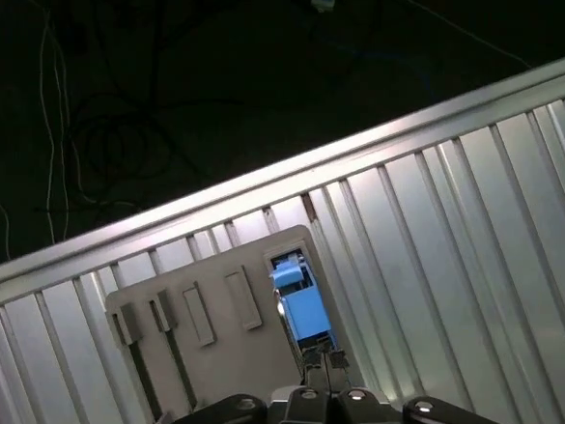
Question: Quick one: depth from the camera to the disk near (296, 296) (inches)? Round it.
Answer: 8 in

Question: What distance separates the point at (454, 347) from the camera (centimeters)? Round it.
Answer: 37 cm

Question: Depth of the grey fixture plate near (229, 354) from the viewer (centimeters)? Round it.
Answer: 36 cm

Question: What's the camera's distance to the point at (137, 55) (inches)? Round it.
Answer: 48 in

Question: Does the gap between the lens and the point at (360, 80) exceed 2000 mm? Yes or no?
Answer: no

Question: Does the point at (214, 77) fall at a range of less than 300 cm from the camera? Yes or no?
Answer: yes

